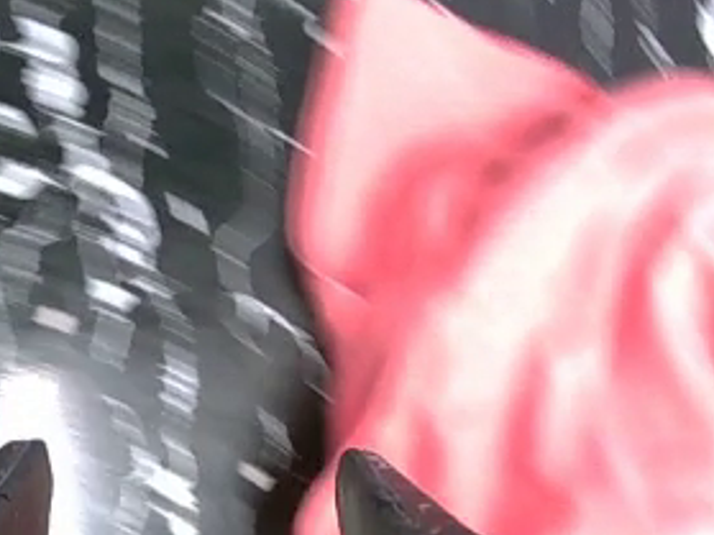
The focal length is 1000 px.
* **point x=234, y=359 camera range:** 34.9 cm
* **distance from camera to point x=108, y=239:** 33.0 cm
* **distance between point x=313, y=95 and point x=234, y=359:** 10.1 cm
